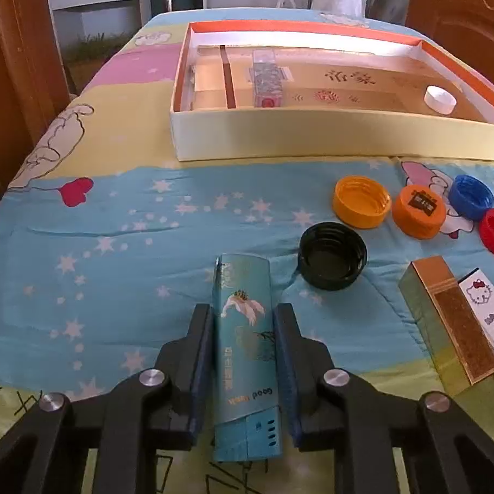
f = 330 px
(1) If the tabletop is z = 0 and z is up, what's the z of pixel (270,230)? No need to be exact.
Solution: Its height is 0.00 m.
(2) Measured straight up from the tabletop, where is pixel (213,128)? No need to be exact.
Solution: Its height is 0.02 m.
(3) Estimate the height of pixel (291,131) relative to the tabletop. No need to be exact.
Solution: It's 0.02 m up.
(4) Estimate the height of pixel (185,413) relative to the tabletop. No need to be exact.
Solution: It's 0.04 m up.
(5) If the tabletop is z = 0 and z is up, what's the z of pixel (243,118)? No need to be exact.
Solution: It's 0.03 m up.
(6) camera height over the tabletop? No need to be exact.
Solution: It's 0.12 m up.
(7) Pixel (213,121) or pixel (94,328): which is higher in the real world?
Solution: It's pixel (213,121).
